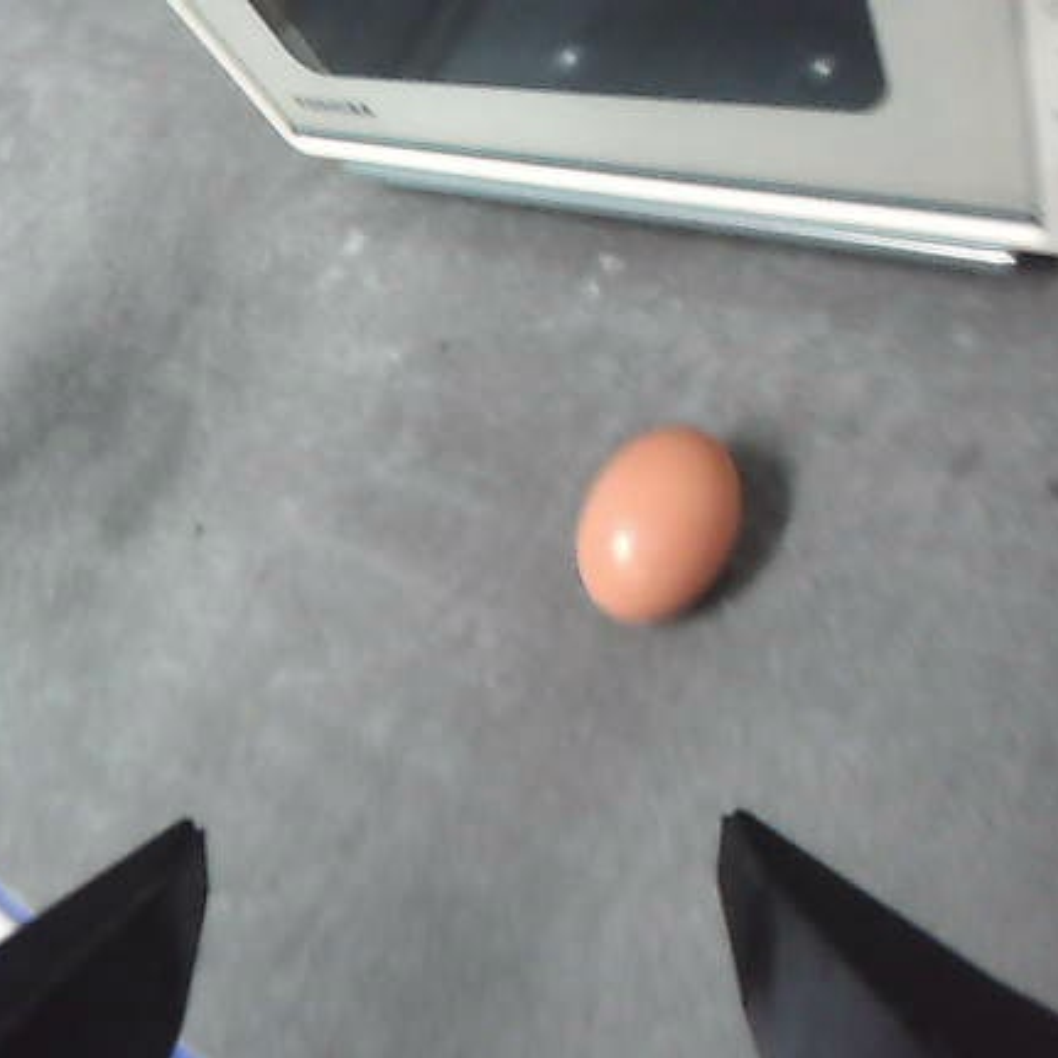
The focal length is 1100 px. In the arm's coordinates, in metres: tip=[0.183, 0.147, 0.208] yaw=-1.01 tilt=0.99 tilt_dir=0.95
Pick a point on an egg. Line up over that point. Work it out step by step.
Egg: pixel (661, 521)
Spot straight below the gripper: (851, 1048)
Error right in the picture ~ -0.019 m
Error up in the picture ~ 0.131 m
Picture right, in the arm's axes = (cos(yaw), sin(yaw)) = (cos(-1.01), sin(-1.01)) = (0.532, -0.847)
Picture up, in the arm's axes = (-sin(yaw), cos(yaw)) = (0.847, 0.532)
Move = error right * picture right + error up * picture up = -0.019 * (0.532, -0.847) + 0.131 * (0.847, 0.532) = (0.101, 0.086) m
New position = tip + move = (0.183, 0.147) + (0.101, 0.086) = (0.284, 0.233) m
Distance to move = sqrt(0.101**2 + 0.086**2) = 0.133 m
Lined up before the move (within 0.02 m)? 0.133 >= 0.02, so no
